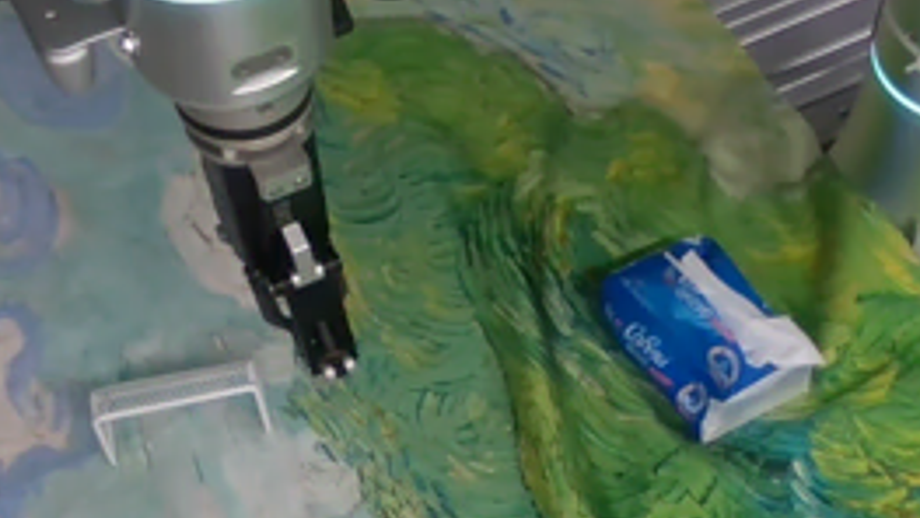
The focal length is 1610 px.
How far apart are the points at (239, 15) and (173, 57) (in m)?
0.041
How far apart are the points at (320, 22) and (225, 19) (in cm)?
5.7
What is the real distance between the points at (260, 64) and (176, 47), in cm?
3.8
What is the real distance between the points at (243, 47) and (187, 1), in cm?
3.1
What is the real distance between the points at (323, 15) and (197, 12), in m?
0.072
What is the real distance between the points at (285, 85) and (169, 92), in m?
0.053
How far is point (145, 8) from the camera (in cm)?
70.3
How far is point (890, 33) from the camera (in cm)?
107.4
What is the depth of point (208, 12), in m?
0.694
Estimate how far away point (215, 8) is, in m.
0.693
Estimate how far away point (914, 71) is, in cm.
106.9
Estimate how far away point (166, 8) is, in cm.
70.6
